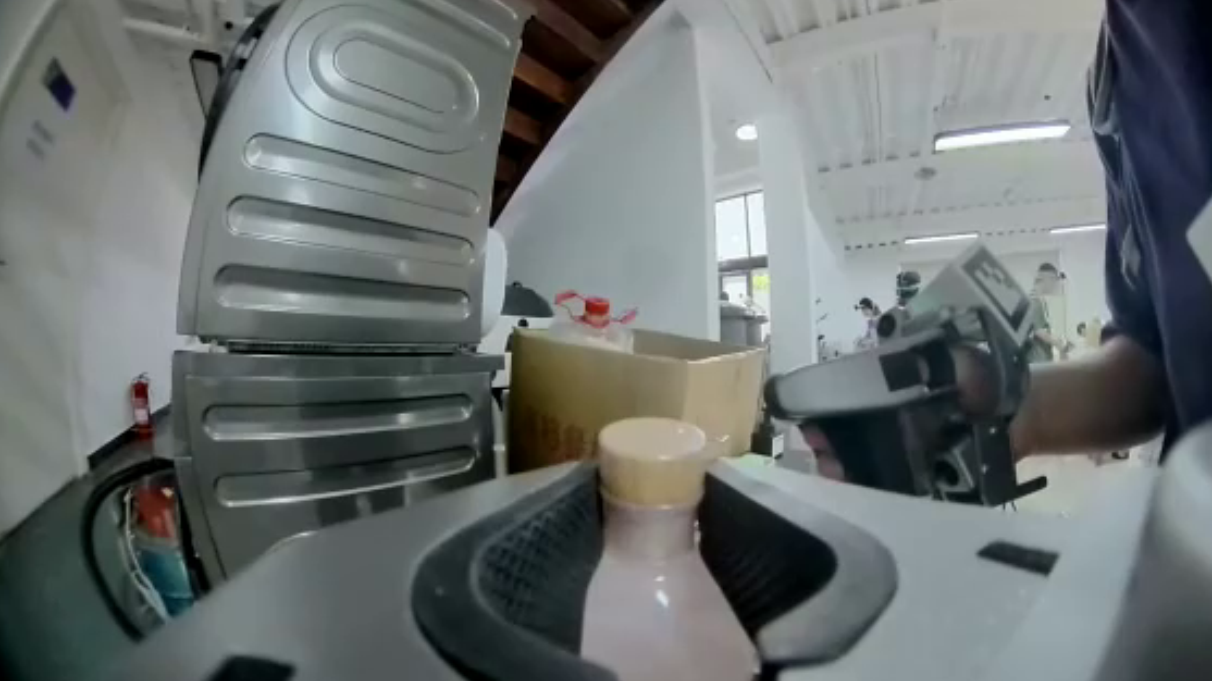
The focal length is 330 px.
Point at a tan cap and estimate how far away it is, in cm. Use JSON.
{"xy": [653, 457], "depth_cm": 9.6}
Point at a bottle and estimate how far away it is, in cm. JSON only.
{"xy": [658, 605], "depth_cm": 9.3}
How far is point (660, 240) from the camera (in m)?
1.320
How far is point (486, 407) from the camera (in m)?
0.552
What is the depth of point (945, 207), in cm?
370.9
